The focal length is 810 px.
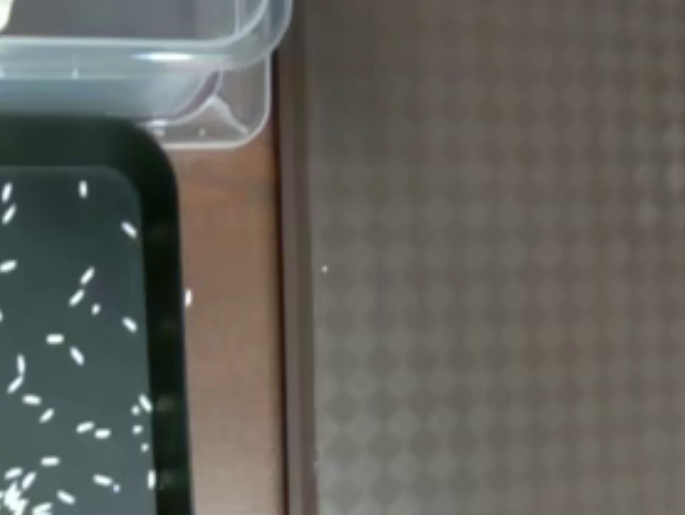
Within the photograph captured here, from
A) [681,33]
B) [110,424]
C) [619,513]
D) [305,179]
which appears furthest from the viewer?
[681,33]

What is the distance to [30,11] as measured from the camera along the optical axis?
0.30 m

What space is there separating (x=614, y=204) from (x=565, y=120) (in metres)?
0.04

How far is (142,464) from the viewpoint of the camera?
0.30 m

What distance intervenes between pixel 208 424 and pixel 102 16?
16.0 centimetres

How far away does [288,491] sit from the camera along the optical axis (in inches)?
12.42

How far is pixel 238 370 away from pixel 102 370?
0.05 m

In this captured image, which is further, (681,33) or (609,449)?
(681,33)

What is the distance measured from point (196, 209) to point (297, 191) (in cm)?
4.1

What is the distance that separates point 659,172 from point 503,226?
0.09 meters

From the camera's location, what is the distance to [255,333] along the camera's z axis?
31.7cm

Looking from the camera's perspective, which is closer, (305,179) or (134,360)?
(134,360)

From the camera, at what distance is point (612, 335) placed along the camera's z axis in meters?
0.36

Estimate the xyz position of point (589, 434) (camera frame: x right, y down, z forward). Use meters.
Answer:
(0.111, 0.080, 0.358)

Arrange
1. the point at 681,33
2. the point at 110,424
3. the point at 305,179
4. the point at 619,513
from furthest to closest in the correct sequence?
the point at 681,33
the point at 619,513
the point at 305,179
the point at 110,424

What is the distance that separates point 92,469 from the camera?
0.29 m

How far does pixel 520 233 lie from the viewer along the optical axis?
355 millimetres

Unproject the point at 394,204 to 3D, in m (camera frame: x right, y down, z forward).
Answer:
(0.021, -0.022, 0.338)

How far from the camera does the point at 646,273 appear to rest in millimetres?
373

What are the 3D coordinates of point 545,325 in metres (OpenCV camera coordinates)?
(0.089, 0.030, 0.355)

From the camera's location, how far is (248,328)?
1.037ft

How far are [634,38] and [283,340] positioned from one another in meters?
0.22

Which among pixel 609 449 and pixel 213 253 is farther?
pixel 609 449
